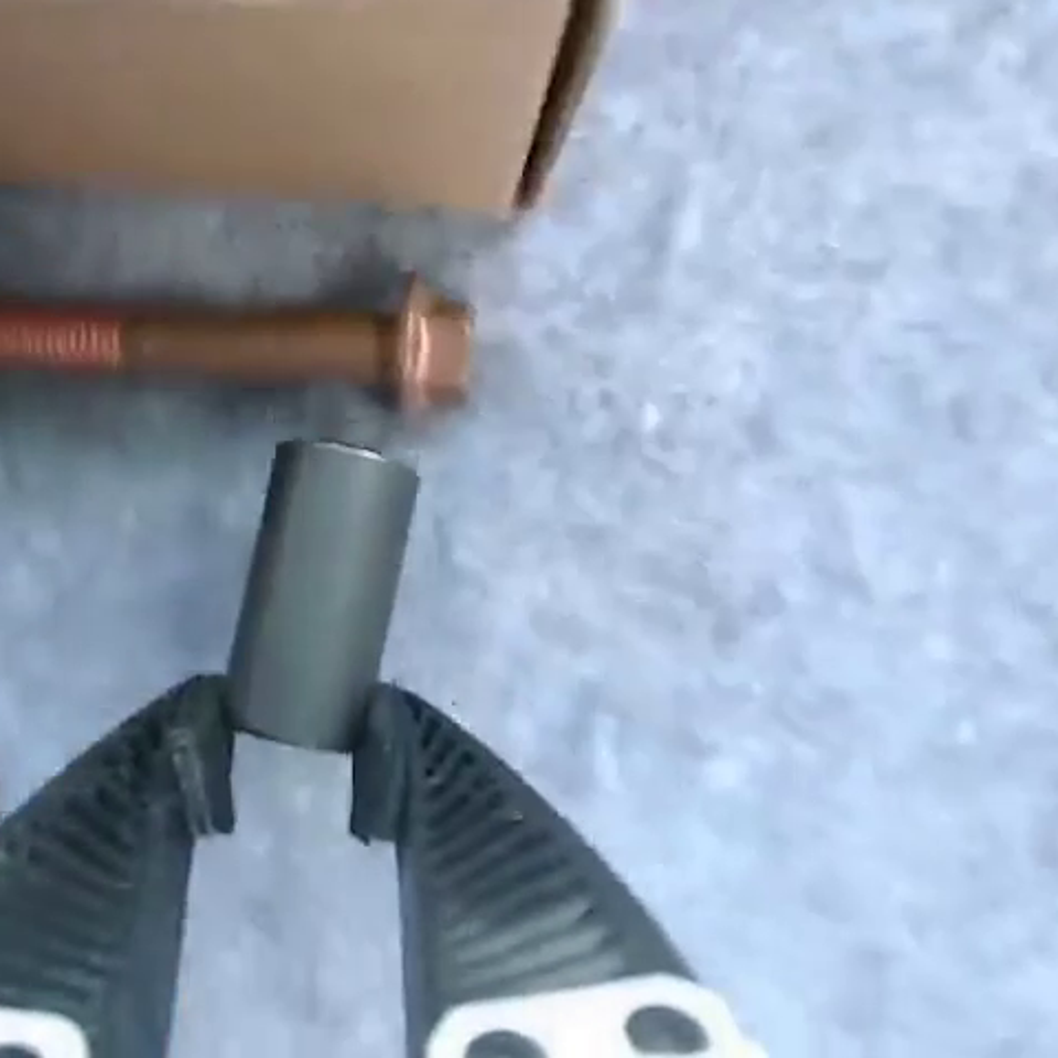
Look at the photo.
Where should a robot be, right or left of the lone bolt at (195, 342), to push it away from the side edge of the picture it's nearest?
left

Relative to the lone bolt at (195, 342), is the camera's pointing error a rightward one?
yes

